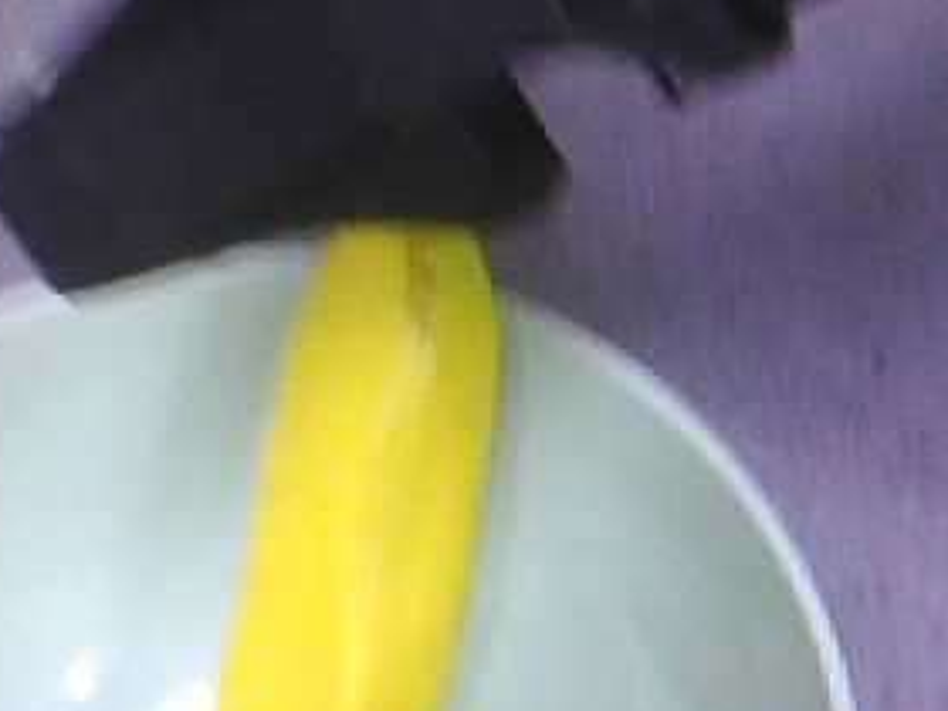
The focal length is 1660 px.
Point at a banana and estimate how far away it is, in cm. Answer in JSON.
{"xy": [343, 641], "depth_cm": 30.2}
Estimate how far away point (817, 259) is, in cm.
44.9
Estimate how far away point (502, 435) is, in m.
0.32
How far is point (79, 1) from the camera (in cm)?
49.5
